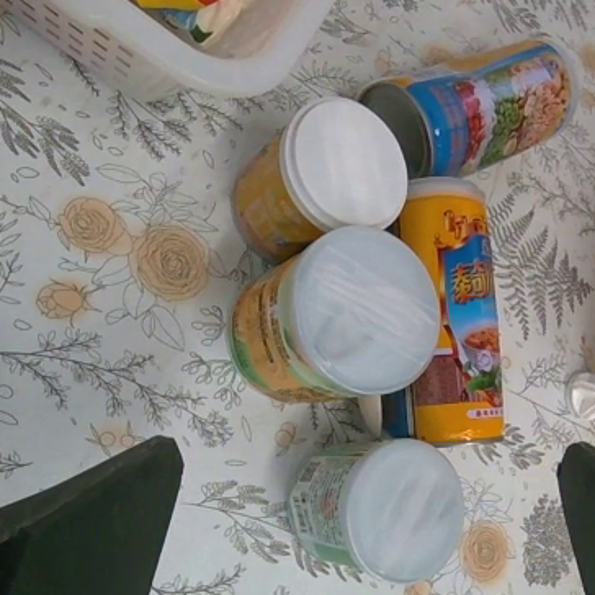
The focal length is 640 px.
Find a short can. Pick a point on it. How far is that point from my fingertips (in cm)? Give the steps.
Where the fingertips would meet: at (361, 457), depth ≈ 14.9 cm
Short can: at (376, 509), depth ≈ 29.0 cm
Ahead = object depth - fingertip depth = 29.0 - 14.9 = 14.1 cm
Right of the fingertips ≈ 0.3 cm
Down from the fingertips ≈ 4.1 cm
Straight-line distance = √(ahead² + right² + down²) = √(14.1² + 0.3² + 4.1²) = 14.7 cm
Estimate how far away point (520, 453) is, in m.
0.44
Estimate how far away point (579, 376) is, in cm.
46.6
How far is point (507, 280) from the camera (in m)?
0.45
